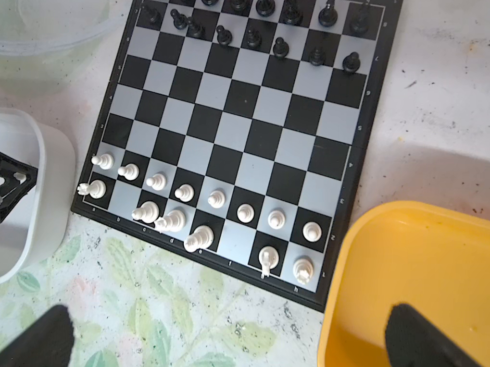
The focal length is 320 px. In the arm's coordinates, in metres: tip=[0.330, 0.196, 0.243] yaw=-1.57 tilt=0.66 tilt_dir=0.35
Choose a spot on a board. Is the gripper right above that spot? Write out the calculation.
Board: at (249, 124)
Going straight down, the gripper lands at: (284, 229)
Error right in the image ~ -0.033 m
Error up in the image ~ 0.095 m
Image right, in the arm's axes = (cos(yaw), sin(yaw)) = (cos(-1.57), sin(-1.57)) = (0.001, -1.000)
Image up, in the arm's axes = (-sin(yaw), cos(yaw)) = (1.000, 0.001)
Move = error right * image right + error up * image up = -0.033 * (0.001, -1.000) + 0.095 * (1.000, 0.001) = (0.095, 0.033) m
Goal = tip + move = (0.330, 0.196) + (0.095, 0.033) = (0.425, 0.229) m
Length of the move = sqrt(0.095**2 + 0.033**2) = 0.101 m
Lined up (within 0.02 m)? 0.101 >= 0.02, so no
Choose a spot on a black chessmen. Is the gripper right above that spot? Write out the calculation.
Black chessmen: at (265, 4)
Going straight down, the gripper lands at: (284, 229)
Error right in the image ~ -0.013 m
Error up in the image ~ 0.206 m
Image right, in the arm's axes = (cos(yaw), sin(yaw)) = (cos(-1.57), sin(-1.57)) = (0.001, -1.000)
Image up, in the arm's axes = (-sin(yaw), cos(yaw)) = (1.000, 0.001)
Move = error right * image right + error up * image up = -0.013 * (0.001, -1.000) + 0.206 * (1.000, 0.001) = (0.206, 0.013) m
Goal = tip + move = (0.330, 0.196) + (0.206, 0.013) = (0.536, 0.209) m
Length of the move = sqrt(0.206**2 + 0.013**2) = 0.206 m
Lined up (within 0.02 m)? 0.206 >= 0.02, so no
